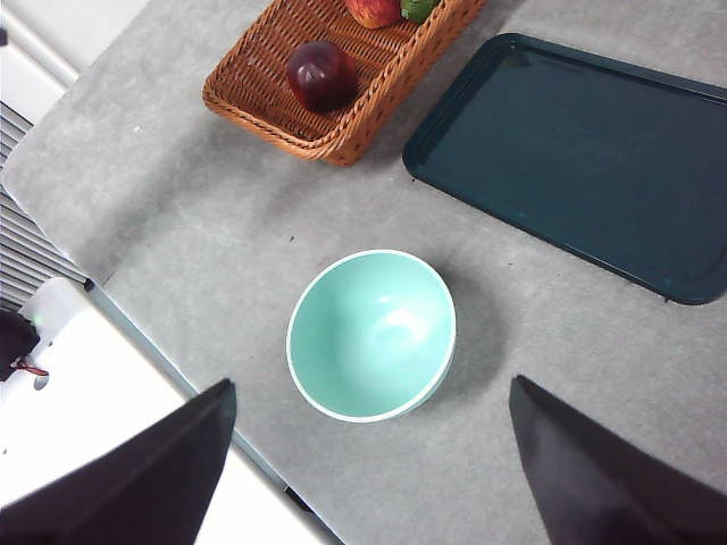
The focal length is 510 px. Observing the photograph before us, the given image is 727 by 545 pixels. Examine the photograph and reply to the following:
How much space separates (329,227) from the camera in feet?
1.498

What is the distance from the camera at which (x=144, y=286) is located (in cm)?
50.6

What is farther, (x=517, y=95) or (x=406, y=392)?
(x=517, y=95)

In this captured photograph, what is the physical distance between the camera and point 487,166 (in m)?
0.420

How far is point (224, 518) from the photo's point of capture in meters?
0.379

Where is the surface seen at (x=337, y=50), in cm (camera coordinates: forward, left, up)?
(47.6, 3.2, 20.4)

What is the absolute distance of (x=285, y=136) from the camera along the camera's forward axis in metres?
0.436

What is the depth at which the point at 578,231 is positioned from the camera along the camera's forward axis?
370mm

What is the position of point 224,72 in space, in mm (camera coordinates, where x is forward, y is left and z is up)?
(509, 146, 197)

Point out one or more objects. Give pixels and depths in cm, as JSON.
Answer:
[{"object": "plum", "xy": [320, 73], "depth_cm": 46.5}, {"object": "basket", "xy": [375, 85], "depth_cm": 42.2}, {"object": "teal bowl", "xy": [373, 333], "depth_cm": 39.0}]

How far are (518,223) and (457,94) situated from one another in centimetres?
14.6

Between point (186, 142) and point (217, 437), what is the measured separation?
53.0 centimetres

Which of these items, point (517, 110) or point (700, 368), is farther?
point (517, 110)

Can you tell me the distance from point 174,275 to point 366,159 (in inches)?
8.53

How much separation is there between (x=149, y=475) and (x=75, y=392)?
0.469 metres

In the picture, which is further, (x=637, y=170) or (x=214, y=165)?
(x=214, y=165)

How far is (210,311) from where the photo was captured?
46.4 centimetres

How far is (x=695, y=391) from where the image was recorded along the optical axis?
307mm
